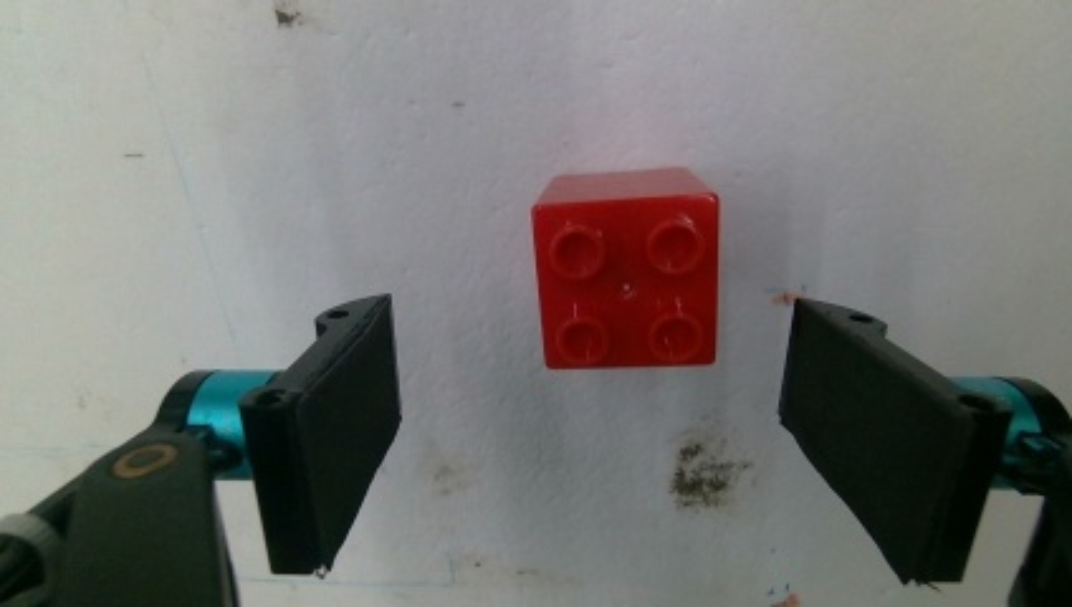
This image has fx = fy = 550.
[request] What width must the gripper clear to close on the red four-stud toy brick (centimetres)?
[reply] 3.4
